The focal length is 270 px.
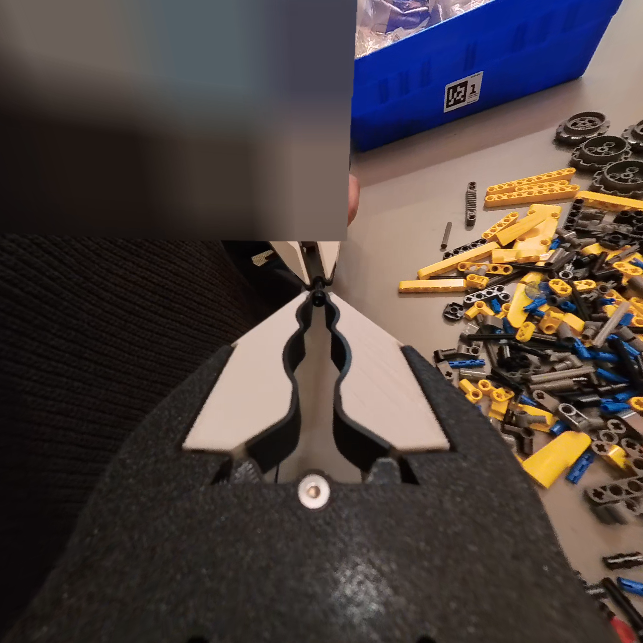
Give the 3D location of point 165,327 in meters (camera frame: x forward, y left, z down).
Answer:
(0.184, 0.106, 0.004)

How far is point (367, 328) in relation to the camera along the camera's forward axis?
0.348ft

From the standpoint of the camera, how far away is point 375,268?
273 millimetres

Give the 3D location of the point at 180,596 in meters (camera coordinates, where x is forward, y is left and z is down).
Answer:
(0.040, 0.021, 0.041)

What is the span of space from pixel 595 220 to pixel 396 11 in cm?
40.7

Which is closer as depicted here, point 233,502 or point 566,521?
point 233,502

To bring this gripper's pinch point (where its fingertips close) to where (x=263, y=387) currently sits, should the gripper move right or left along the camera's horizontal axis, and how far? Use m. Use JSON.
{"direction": "left", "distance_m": 0.017}

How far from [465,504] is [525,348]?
0.574 feet

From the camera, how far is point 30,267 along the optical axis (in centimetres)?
12.9

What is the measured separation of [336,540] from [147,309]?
17.9cm

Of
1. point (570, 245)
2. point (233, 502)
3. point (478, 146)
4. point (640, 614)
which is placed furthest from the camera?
point (478, 146)

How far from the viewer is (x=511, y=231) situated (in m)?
0.23

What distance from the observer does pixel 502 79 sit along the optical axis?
12.33 inches

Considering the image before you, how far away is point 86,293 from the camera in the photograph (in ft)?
0.48

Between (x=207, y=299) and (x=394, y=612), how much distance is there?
21.2 cm

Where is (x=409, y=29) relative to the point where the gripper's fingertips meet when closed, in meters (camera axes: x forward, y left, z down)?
(0.231, -0.125, -0.401)

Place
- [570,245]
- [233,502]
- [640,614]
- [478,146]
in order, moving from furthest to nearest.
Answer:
[478,146]
[570,245]
[640,614]
[233,502]

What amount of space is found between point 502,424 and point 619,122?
33.3 cm

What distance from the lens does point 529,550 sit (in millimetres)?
48

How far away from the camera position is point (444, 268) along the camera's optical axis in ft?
0.79

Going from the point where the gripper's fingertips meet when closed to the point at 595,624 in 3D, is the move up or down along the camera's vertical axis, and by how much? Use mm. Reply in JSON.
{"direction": "down", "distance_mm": 60}

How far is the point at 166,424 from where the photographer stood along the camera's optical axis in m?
0.07

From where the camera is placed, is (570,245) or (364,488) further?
(570,245)

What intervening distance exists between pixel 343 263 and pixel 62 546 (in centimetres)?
27.6

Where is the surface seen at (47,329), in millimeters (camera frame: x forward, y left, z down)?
(132, 134, 4)

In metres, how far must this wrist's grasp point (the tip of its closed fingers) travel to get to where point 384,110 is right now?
0.31

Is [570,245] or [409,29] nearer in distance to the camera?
[570,245]
